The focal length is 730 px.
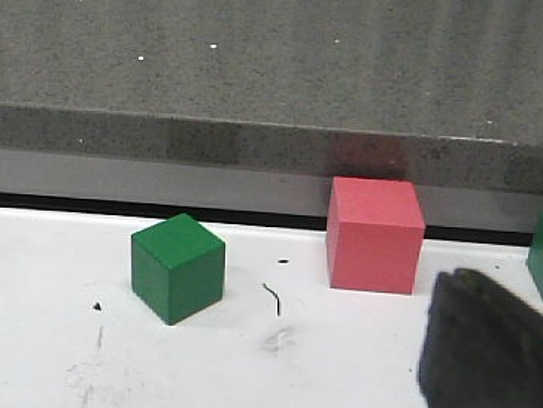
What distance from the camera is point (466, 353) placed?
10.6 centimetres

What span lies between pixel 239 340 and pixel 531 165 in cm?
26.0

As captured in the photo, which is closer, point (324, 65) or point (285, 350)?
point (285, 350)

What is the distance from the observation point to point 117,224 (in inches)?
23.23

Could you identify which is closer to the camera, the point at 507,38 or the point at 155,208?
the point at 155,208

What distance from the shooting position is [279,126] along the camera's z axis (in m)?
0.559

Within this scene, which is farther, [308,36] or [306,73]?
[308,36]

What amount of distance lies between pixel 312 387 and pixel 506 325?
386mm

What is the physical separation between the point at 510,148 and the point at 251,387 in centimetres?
26.6

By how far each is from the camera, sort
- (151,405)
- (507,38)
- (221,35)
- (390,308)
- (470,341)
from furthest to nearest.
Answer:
(507,38)
(221,35)
(390,308)
(151,405)
(470,341)

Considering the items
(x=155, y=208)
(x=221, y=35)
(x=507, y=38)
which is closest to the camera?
(x=155, y=208)

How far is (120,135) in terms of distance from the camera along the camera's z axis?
0.567 meters

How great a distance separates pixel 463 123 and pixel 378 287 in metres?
0.147

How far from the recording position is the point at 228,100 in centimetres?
58.6

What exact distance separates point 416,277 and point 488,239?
0.086 meters

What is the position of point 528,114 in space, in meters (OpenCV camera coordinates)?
(0.208, -0.073, 0.608)

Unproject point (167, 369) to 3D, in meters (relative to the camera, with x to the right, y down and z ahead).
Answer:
(-0.066, 0.104, 0.470)

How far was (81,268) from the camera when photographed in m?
0.543

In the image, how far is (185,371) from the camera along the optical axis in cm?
47.0

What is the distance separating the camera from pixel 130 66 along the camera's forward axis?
2.063 feet

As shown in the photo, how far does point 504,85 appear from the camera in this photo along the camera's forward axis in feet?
2.142

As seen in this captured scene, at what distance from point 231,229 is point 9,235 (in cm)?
17.6

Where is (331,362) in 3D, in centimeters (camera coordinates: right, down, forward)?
(3.8, 10.2, 49.0)
